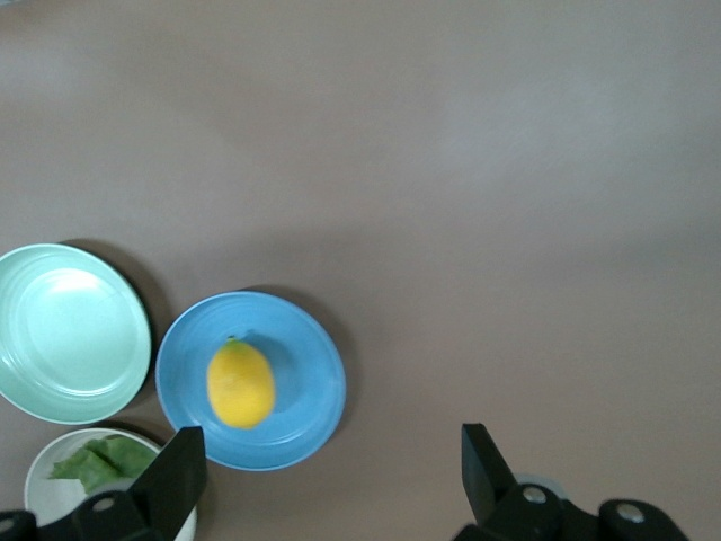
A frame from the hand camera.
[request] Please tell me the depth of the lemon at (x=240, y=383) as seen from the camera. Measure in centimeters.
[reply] Depth: 41.2 cm.
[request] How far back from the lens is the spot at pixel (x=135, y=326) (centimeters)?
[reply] Somewhere near 44.8 cm.
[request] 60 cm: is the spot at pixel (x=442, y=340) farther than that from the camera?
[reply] no
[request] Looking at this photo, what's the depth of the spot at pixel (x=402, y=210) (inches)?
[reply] I'd say 16.6 in.
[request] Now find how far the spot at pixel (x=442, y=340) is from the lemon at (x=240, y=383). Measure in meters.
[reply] Straight line: 0.202 m.
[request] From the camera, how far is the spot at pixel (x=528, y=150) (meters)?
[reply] Close to 0.404 m.
